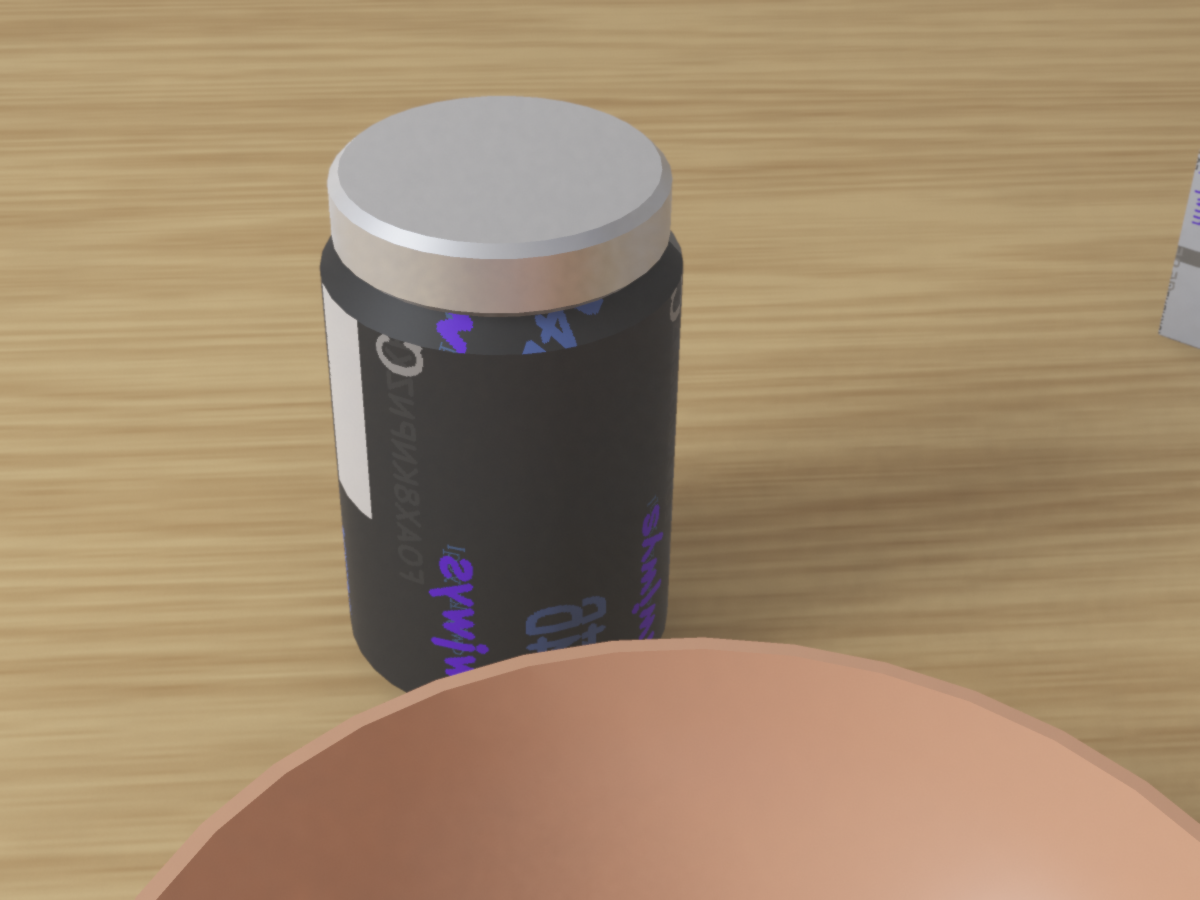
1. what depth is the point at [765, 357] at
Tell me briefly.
Estimated at 0.500 meters.
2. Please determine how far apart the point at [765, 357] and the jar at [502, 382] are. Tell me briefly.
~0.184 meters
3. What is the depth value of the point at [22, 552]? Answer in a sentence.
It's about 0.427 meters away.
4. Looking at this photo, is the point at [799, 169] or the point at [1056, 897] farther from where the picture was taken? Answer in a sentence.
The point at [799, 169] lies farther out.
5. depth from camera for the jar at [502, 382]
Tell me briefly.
0.327 meters, roughly.
